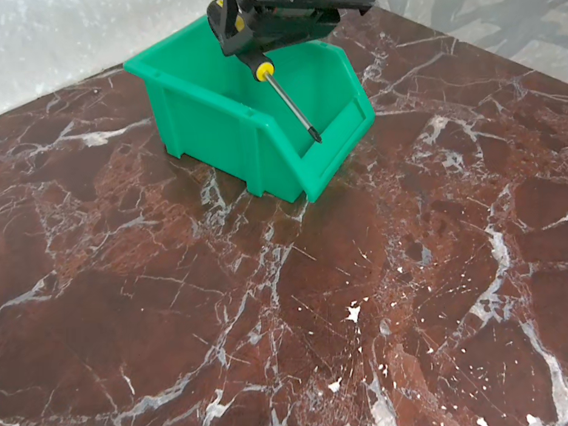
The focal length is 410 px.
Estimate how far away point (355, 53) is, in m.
0.515
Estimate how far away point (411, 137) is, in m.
0.412
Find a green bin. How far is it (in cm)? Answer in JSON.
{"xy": [223, 114], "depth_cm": 31.1}
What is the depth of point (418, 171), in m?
0.381
